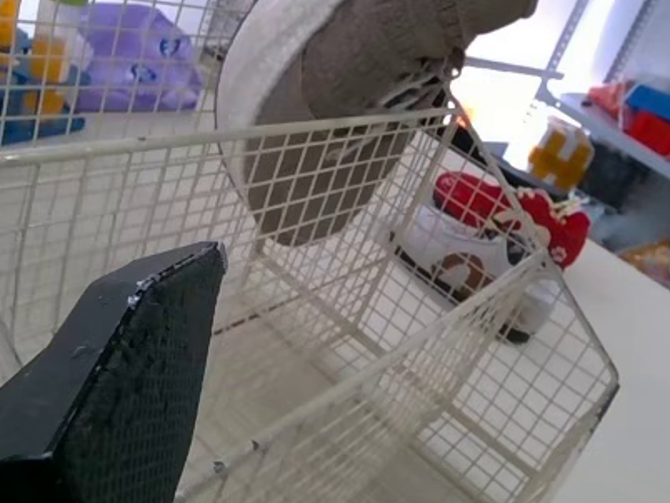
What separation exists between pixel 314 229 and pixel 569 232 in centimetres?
36.4

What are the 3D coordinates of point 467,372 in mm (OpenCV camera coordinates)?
(76, 69, 375)

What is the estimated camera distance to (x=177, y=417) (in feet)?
0.274

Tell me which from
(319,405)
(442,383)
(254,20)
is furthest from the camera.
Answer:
(442,383)

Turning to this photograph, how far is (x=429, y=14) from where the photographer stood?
8.98 inches

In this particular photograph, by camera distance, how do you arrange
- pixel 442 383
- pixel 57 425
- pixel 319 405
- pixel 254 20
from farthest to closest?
pixel 442 383 → pixel 254 20 → pixel 319 405 → pixel 57 425

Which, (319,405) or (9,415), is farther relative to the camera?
(319,405)

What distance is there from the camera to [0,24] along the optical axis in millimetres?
458

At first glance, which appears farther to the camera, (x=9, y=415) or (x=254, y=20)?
(x=254, y=20)

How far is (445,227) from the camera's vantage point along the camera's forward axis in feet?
1.717

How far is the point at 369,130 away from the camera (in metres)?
0.270

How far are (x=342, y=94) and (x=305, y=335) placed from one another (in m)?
0.214

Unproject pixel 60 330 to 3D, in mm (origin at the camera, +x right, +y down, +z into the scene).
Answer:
(-28, 8, 72)

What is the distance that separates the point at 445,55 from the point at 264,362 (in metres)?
0.227

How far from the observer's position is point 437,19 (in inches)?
9.02

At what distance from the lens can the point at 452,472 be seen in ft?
1.238

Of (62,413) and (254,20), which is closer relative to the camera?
(62,413)

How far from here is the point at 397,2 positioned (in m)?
0.227

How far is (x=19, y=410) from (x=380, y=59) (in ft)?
0.674

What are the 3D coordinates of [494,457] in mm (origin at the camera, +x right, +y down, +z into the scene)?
(95, 122, 392)

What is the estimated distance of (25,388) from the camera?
65mm

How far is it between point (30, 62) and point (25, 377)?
0.481 metres
